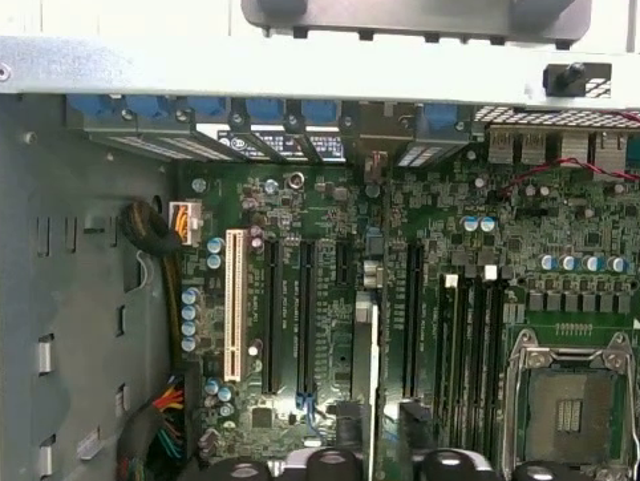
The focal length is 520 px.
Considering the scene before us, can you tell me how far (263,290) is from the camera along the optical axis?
1.005 ft

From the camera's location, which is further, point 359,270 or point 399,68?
point 359,270

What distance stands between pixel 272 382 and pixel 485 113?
0.186m

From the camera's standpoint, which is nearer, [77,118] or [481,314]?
[77,118]

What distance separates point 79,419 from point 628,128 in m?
0.288

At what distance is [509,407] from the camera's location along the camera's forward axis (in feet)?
0.978

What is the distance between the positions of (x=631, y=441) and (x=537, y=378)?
0.230 ft

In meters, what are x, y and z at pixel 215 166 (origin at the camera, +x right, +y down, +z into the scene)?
(-0.059, -0.042, 0.307)

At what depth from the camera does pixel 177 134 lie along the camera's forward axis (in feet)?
0.662

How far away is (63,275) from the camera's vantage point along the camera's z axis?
0.671 feet

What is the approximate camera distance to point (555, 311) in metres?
0.295

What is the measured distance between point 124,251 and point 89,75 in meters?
0.117

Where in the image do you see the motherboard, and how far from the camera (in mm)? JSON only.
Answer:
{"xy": [568, 250], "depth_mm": 293}

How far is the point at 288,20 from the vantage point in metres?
0.316

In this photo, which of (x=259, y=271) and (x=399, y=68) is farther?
(x=259, y=271)

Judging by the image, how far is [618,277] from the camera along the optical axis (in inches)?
11.48

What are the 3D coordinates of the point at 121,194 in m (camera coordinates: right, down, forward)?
(-0.092, -0.021, 0.250)

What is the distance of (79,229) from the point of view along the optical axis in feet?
0.703
